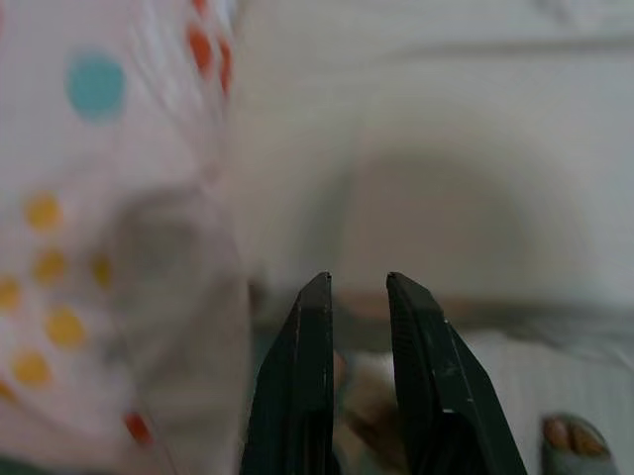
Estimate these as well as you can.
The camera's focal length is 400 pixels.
For this image, determine the depth of the pillow located at [89, 247]. Answer: Approx. 17.6 cm.
For this image, determine the depth of the point at [497, 176]. Answer: Approx. 31.8 cm.
For this image, determine the depth of the point at [363, 106]. Answer: Approx. 32.7 cm.
For this image, determine the depth of the point at [588, 225]. Answer: Approx. 31.1 cm.
For this image, determine the depth of the point at [496, 161]. Answer: Approx. 32.1 cm.
For this image, determine the depth of the point at [264, 31]. Answer: Approx. 33.9 cm.
Under 5 cm from the camera, the point at [414, 359]? Reply YES or NO. Answer: NO.
Estimate the distance between the camera and the point at [18, 368]. Answer: Approx. 16.8 cm.
